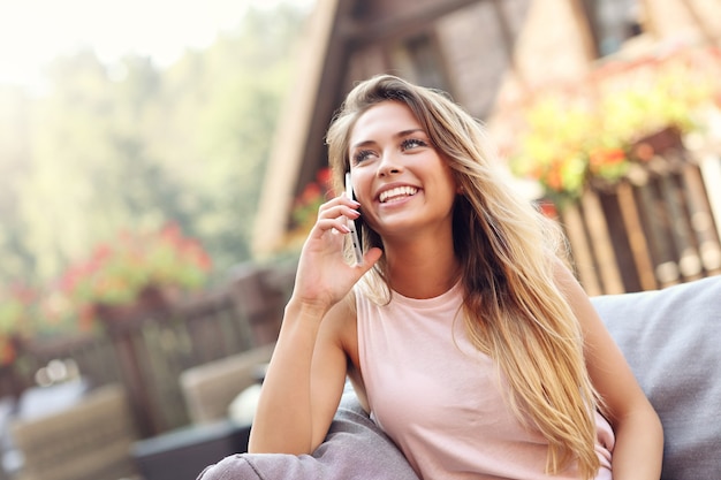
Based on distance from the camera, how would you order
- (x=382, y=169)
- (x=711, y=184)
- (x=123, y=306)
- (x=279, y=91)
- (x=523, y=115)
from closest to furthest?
(x=382, y=169) < (x=711, y=184) < (x=523, y=115) < (x=123, y=306) < (x=279, y=91)

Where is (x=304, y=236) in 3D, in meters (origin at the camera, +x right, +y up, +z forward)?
(-0.53, 0.03, 8.17)

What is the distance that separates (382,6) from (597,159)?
5824 millimetres

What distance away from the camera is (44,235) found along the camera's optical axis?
32.3 metres

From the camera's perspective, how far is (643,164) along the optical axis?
4.41 m

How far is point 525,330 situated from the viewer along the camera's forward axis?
1845 mm

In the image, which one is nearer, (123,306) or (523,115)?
(523,115)

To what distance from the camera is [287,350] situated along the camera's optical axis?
176 cm

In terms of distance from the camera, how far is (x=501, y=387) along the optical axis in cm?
174

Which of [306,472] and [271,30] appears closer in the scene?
[306,472]

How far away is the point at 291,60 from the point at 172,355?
27766 millimetres

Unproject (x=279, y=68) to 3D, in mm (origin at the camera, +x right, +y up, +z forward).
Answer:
(-3207, 6779, 34188)

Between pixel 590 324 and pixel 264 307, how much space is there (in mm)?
4096

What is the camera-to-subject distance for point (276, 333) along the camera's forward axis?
5852 millimetres

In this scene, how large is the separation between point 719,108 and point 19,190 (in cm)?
3371

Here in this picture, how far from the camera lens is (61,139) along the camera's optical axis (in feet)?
112

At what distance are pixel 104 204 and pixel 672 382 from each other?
1291 inches

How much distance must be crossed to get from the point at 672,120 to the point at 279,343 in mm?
3378

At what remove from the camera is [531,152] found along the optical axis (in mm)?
4691

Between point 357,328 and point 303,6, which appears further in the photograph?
point 303,6

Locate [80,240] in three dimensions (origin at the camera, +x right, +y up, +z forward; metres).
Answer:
(-10.23, 0.00, 31.58)

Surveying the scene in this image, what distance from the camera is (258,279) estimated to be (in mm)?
5781

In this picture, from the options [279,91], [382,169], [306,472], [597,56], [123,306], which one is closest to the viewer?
[306,472]
